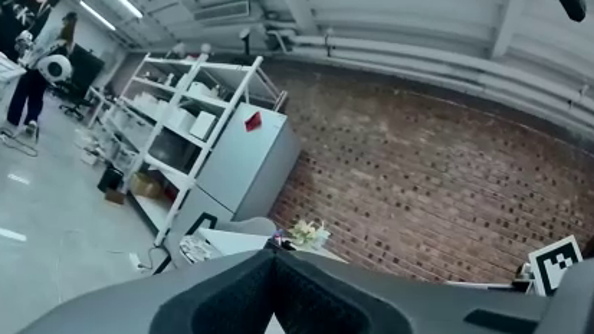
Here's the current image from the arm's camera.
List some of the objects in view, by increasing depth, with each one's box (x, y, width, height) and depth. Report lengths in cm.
1. white table: [198, 229, 72, 27], 75.3 cm
2. grey chair: [152, 213, 124, 62], 135.8 cm
3. white storage box: [190, 111, 26, 30], 207.6 cm
4. cardboard box: [131, 173, 32, 26], 211.8 cm
5. white storage box: [168, 108, 28, 24], 231.4 cm

